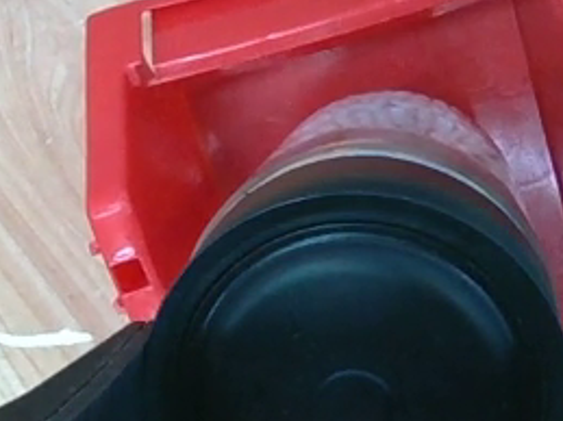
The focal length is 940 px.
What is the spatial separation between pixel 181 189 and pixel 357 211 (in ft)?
0.402

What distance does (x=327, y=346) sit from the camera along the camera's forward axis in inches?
5.03

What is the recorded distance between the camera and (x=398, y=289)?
0.125m

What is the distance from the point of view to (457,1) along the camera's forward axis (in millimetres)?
225

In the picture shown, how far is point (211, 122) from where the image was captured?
0.273 metres

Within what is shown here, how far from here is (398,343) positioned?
12.6cm

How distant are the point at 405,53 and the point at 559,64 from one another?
5.4 cm

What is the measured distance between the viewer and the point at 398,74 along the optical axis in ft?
0.875

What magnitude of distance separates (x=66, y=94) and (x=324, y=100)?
75mm

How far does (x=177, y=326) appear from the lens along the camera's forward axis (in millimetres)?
133

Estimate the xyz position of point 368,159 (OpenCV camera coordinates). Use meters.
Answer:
(0.014, -0.008, 0.144)

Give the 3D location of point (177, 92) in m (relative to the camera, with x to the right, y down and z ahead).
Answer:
(-0.027, -0.032, 0.261)

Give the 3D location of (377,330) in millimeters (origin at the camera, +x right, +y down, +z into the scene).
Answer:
(13, 16, 126)

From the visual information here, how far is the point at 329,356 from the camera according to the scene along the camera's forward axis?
12.8 centimetres

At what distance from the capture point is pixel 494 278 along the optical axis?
125 mm

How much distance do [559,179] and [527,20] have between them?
51mm

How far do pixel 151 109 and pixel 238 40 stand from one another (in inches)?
1.11
